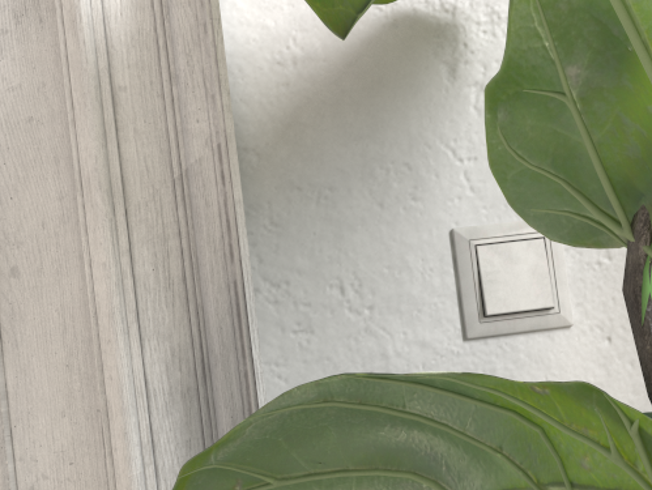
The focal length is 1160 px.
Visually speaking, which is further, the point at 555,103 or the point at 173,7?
the point at 173,7

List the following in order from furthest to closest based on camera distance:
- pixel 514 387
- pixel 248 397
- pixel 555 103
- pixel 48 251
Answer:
1. pixel 48 251
2. pixel 248 397
3. pixel 514 387
4. pixel 555 103

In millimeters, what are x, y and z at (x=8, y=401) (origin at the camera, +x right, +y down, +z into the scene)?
(-224, 111, 828)

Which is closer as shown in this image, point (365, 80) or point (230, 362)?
point (230, 362)

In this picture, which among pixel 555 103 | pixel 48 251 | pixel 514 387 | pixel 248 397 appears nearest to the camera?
pixel 555 103

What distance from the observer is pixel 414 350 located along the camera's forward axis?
2.68 ft

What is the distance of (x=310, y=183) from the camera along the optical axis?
82 cm

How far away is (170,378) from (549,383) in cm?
37

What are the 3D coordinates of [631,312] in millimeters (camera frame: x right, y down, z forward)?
(123, 27, 460)

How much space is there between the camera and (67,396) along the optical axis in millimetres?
815

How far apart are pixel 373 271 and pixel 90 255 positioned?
20 cm

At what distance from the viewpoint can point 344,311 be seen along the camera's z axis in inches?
32.1

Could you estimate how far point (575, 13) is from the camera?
0.44 meters

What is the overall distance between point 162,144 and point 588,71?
420mm

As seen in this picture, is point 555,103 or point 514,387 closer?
point 555,103

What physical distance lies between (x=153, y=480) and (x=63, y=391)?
0.09 metres

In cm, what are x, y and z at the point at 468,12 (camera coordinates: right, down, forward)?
(10, -17, 85)

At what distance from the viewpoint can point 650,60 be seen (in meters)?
0.42

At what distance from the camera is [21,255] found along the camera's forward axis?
830mm

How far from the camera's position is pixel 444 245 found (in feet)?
2.72

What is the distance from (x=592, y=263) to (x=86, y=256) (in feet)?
1.18

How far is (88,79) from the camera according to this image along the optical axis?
2.62 ft

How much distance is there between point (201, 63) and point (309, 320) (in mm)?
191
